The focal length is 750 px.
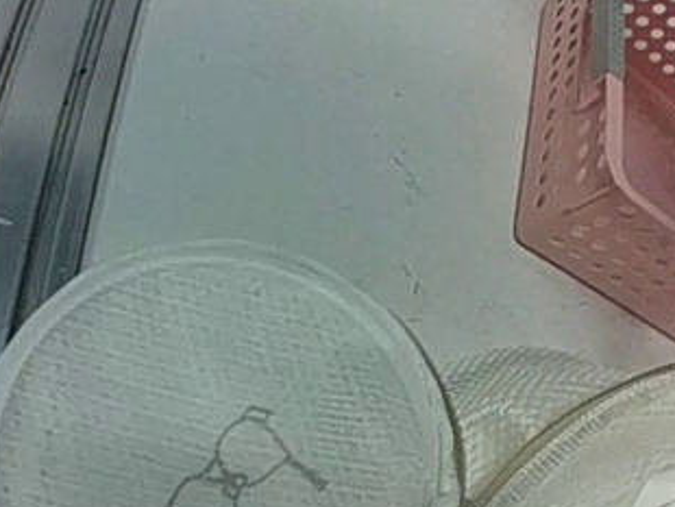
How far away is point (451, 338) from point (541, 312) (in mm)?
63

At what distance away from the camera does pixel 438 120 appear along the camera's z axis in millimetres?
385

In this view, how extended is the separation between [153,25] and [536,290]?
0.752 feet

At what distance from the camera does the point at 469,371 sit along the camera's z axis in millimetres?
334

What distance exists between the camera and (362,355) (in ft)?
0.829

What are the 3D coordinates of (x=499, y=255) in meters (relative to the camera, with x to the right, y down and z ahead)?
(0.082, 0.001, 0.374)

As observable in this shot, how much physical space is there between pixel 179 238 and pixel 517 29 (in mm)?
273

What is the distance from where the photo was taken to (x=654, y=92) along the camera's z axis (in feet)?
1.645

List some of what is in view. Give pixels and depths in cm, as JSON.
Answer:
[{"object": "worktop", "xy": [340, 55], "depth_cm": 36.8}, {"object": "laundry bag", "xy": [210, 479], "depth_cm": 24.1}]

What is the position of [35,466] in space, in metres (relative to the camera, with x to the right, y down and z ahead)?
(-0.100, 0.070, 0.226)

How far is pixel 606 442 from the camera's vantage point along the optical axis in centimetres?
23.7

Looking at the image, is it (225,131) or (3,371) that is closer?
(3,371)

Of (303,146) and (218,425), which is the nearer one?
(218,425)

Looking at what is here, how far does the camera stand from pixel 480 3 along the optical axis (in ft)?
1.444

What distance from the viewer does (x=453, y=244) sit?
1.184 feet

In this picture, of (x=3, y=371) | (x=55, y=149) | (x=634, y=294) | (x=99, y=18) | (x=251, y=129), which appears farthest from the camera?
(x=634, y=294)

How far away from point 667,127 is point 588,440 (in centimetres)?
33.7

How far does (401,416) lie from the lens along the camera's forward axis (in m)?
0.245
